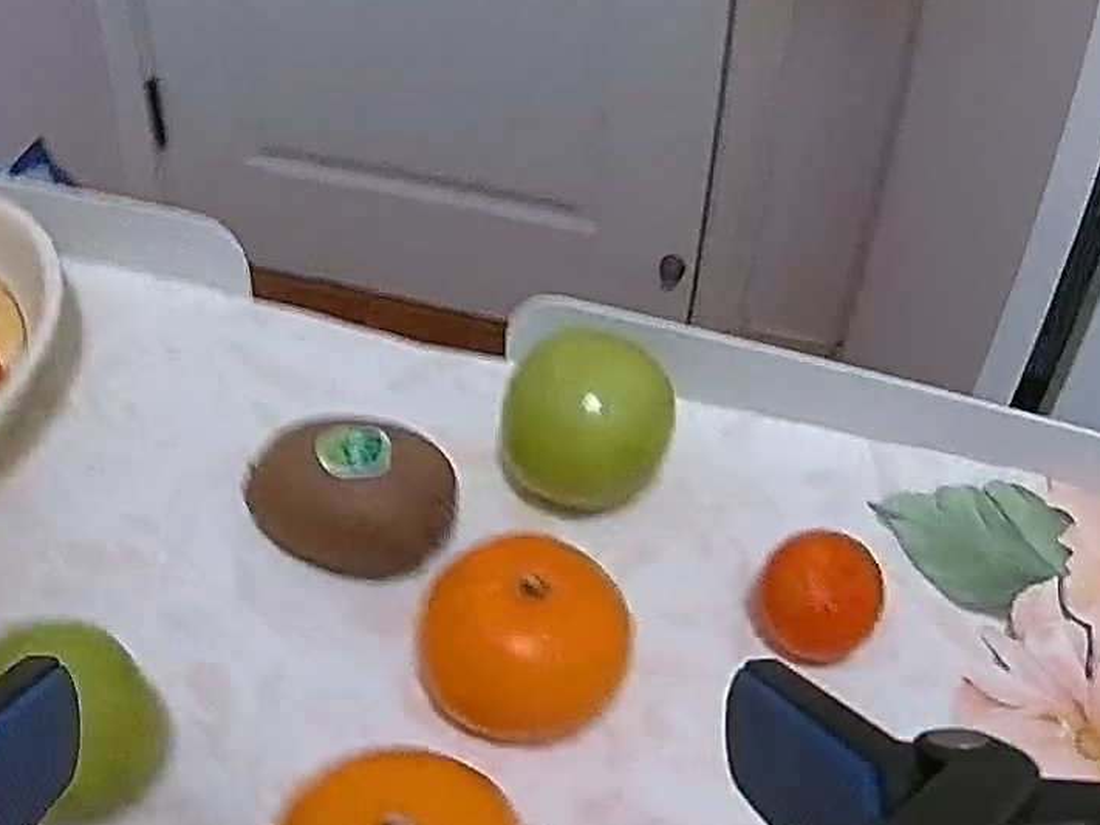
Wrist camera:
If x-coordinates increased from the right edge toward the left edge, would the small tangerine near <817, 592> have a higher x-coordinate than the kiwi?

no

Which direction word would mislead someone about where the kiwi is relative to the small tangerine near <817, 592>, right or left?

right

